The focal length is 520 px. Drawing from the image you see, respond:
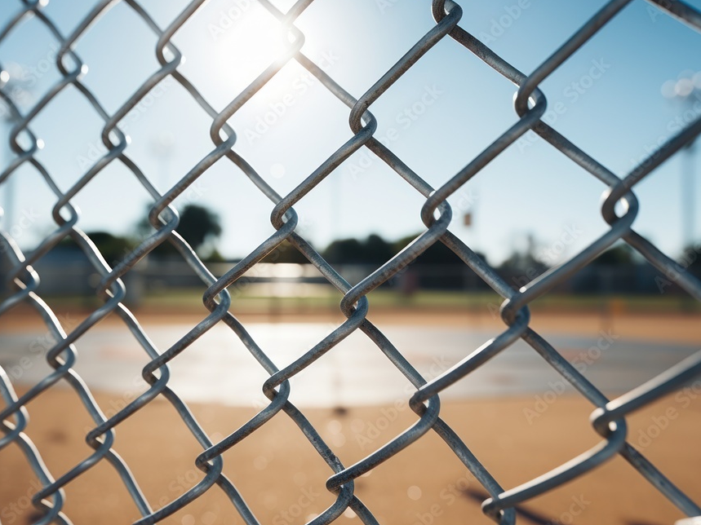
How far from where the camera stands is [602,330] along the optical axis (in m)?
17.8

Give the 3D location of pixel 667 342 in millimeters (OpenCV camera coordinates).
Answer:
(8819, 2235, 14742)

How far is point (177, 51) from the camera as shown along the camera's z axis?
0.90m

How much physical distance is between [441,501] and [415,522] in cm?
37

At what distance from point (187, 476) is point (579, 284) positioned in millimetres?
33275

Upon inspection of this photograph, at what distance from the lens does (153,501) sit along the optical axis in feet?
11.7

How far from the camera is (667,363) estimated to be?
36.0 feet

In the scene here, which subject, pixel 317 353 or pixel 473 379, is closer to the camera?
pixel 317 353

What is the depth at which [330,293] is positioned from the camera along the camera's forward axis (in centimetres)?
3654

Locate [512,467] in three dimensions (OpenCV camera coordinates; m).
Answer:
(1.34, 1.69, 4.35)

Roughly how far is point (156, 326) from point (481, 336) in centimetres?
1076

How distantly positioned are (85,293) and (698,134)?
32474mm

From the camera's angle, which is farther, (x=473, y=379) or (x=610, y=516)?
(x=473, y=379)

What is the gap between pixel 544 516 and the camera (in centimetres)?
331

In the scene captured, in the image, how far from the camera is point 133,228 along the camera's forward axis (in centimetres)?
4368

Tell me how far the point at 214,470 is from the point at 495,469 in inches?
154

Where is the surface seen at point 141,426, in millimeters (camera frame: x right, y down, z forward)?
(-2118, 1667, 5254)

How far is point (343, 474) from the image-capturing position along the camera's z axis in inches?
29.1

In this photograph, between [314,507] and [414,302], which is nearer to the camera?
[314,507]

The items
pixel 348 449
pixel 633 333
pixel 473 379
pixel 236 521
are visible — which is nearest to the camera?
pixel 236 521

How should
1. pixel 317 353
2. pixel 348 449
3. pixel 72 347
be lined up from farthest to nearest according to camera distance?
pixel 348 449
pixel 72 347
pixel 317 353

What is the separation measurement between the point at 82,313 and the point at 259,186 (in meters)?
22.4

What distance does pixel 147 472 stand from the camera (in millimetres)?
4043
